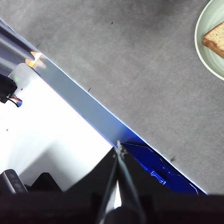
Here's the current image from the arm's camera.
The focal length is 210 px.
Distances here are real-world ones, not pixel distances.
Going straight from the spot at pixel [62, 98] to the spot at pixel [102, 79] covers 10 cm.
The spot at pixel [102, 79] has a depth from the camera of 43 cm.
Of the spot at pixel [62, 98] and the spot at pixel [191, 169], the one in front from the camera's view is the spot at pixel [191, 169].
The camera is separated from the spot at pixel [197, 67] by 35 cm.
From the viewpoint of this photo, the spot at pixel [68, 180] is 40 cm away.
The camera depth at the spot at pixel [72, 165] is 41 cm.
Relative to the camera, the spot at pixel [113, 13] sits at a depth of 47 cm.
